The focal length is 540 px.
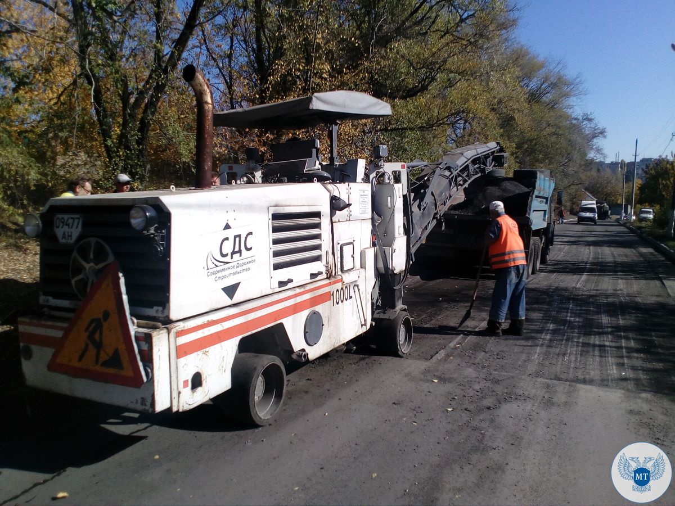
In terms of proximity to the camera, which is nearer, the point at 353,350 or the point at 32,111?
the point at 353,350

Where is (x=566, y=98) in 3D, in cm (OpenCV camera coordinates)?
(1629, -1104, 3853)

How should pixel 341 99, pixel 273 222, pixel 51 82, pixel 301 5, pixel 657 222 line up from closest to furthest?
pixel 273 222, pixel 341 99, pixel 51 82, pixel 301 5, pixel 657 222

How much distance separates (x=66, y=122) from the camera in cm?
1014

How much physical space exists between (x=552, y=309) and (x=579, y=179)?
51.3 metres

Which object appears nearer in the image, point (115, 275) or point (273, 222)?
point (115, 275)

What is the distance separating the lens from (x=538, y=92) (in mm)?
36031

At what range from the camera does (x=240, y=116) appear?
243 inches

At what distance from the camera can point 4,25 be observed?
30.4 feet

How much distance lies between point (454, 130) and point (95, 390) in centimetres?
1887

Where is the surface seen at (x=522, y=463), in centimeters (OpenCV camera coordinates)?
(136, 155, 397)

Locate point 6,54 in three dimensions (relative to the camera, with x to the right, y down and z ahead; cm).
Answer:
(-634, -381, 1036)

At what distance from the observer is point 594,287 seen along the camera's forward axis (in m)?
11.2

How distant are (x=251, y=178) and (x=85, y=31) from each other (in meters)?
5.39

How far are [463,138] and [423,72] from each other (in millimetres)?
5675

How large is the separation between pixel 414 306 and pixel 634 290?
488 cm

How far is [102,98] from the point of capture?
1027 cm

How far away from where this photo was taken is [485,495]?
11.7ft

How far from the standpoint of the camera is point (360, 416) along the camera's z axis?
478 centimetres

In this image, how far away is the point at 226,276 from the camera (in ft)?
13.4

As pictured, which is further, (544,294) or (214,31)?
(214,31)

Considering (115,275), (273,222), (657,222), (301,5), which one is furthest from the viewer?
(657,222)

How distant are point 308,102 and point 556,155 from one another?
3571cm
